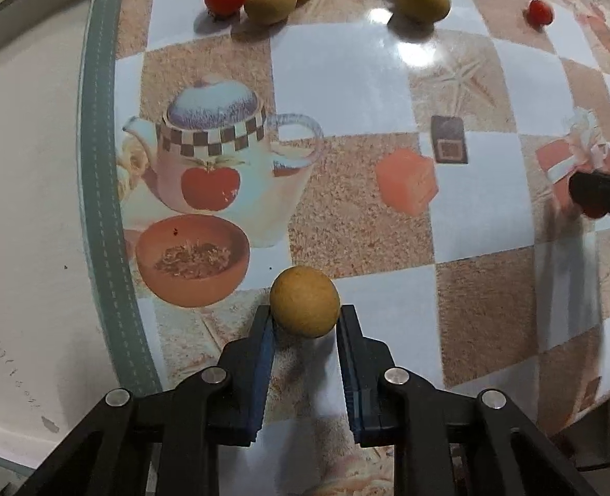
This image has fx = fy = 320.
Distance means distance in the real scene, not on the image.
distance from point [419, 41] to point [202, 488] is roughly 0.196 m
The range offset of point [318, 22] beyond point [202, 488] is 0.092 m.
The camera's distance to point [275, 204] comes out to 0.136 m.
Straight-line distance, point [318, 22] to point [275, 204]: 0.098 m.
